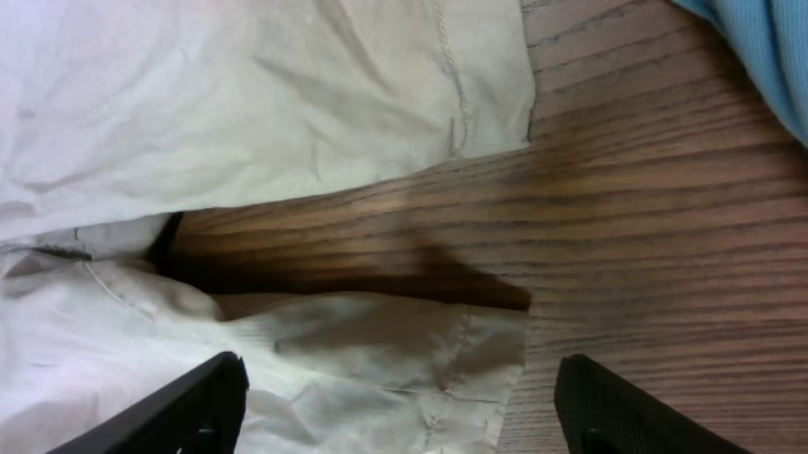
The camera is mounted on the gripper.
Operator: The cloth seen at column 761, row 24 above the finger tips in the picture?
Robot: yes
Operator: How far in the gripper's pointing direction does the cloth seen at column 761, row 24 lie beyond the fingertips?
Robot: 5.3 cm
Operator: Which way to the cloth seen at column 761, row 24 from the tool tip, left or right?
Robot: right
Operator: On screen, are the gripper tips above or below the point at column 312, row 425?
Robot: above
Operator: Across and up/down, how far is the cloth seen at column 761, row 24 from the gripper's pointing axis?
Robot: right by 9.9 cm, up by 7.5 cm
